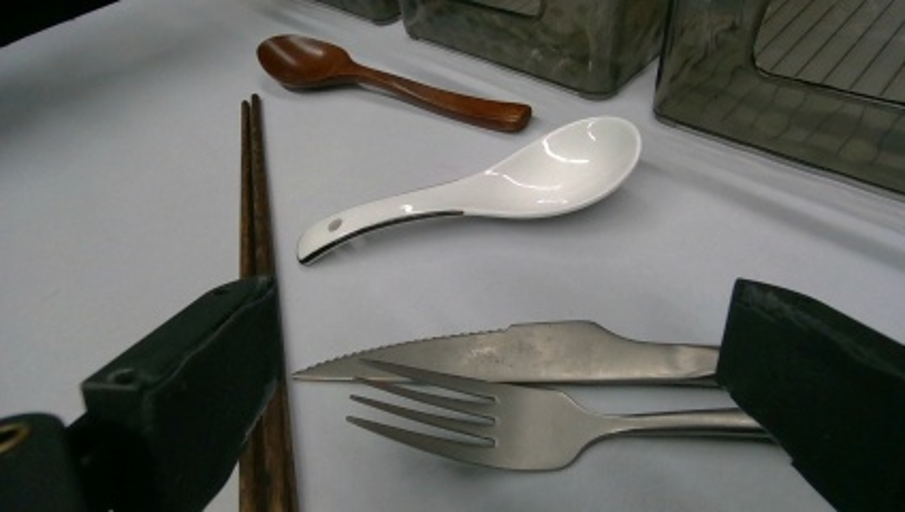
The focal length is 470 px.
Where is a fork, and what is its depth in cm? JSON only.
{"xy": [532, 429], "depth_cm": 12.5}
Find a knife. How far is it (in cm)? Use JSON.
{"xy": [566, 353], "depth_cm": 13.7}
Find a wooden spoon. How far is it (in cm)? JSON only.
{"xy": [306, 62], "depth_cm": 26.1}
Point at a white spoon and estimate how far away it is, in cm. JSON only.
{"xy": [570, 167], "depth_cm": 17.3}
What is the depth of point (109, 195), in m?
0.240
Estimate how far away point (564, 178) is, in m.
0.172
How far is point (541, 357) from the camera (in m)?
0.138
